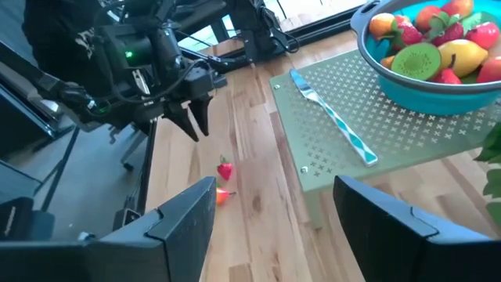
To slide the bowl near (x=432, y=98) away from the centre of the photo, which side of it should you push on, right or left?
left
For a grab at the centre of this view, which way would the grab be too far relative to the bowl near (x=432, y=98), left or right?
left
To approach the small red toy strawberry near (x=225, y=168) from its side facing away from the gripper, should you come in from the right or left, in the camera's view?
left
